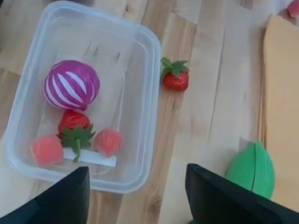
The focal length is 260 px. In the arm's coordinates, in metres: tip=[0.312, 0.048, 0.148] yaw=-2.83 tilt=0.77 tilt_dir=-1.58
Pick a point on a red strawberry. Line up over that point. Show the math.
Red strawberry: at (74, 123)
Spot straight below the gripper: (77, 207)
Error right in the picture ~ -0.012 m
Error up in the picture ~ 0.071 m
Picture right, in the arm's axes = (cos(yaw), sin(yaw)) = (cos(-2.83), sin(-2.83)) = (-0.952, -0.307)
Picture up, in the arm's axes = (-sin(yaw), cos(yaw)) = (0.307, -0.952)
Move = error right * picture right + error up * picture up = -0.012 * (-0.952, -0.307) + 0.071 * (0.307, -0.952) = (0.033, -0.064) m
New position = tip + move = (0.312, 0.048) + (0.033, -0.064) = (0.345, -0.016) m
Distance to move = sqrt(0.033**2 + (-0.064)**2) = 0.072 m
Already lined up (within 0.02 m)? 0.072 >= 0.02, so no
